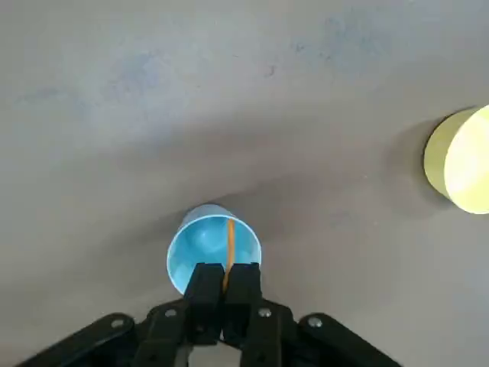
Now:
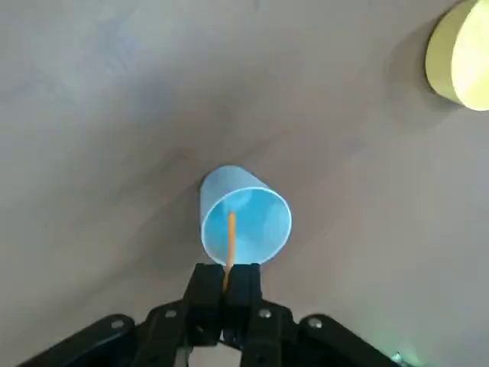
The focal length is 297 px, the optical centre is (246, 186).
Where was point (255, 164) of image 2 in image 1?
[240, 210]
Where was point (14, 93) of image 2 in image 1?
[41, 92]
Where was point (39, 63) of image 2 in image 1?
[70, 73]
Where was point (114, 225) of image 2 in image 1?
[89, 233]
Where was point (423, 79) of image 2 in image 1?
[422, 172]
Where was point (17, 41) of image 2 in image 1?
[58, 52]
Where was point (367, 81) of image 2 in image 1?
[364, 159]
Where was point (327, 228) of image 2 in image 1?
[299, 294]
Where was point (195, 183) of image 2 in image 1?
[177, 213]
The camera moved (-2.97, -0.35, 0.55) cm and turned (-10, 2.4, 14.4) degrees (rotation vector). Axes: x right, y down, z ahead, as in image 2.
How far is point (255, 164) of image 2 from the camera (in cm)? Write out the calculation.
Same point in image 1: (240, 210)
Lens distortion: small
Without the rotation = (240, 210) rotated by (10, -2.4, -14.4) degrees = (227, 161)
Shift in x = 227 - 255 = -28 px
Pixels from centre = 227 - 246 = -19 px
Depth = (focal length × move right - pixels from centre × move ahead) / shift = (297 × (-2.97) - (-19) × 0.55) / (-28) = (-882.09 - (-10.45)) / (-28) = -871.64 / (-28) = 31.1 cm
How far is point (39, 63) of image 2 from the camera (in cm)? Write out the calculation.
Same point in image 1: (70, 73)
Lens distortion: small
Without the rotation = (70, 73) rotated by (10, -2.4, -14.4) degrees = (7, 61)
Shift in x = 7 - 39 = -32 px
Pixels from centre = 7 - 246 = -239 px
Depth = (focal length × move right - pixels from centre × move ahead) / shift = (297 × (-2.97) - (-239) × 0.55) / (-32) = (-882.09 - (-131.45)) / (-32) = -750.64 / (-32) = 23.5 cm
